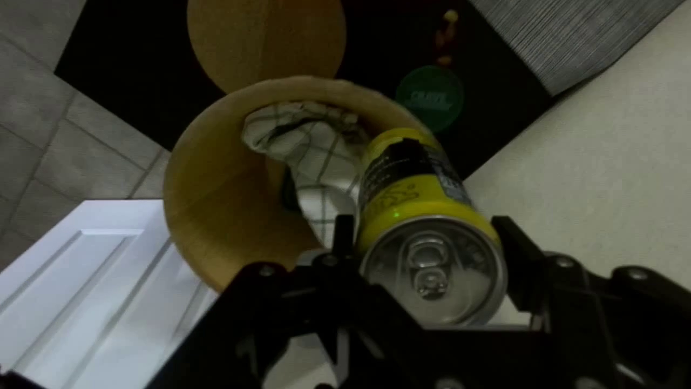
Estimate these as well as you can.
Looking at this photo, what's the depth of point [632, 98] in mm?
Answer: 421 millimetres.
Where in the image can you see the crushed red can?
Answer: There isn't a crushed red can in this view.
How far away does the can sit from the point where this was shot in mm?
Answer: 159 millimetres.
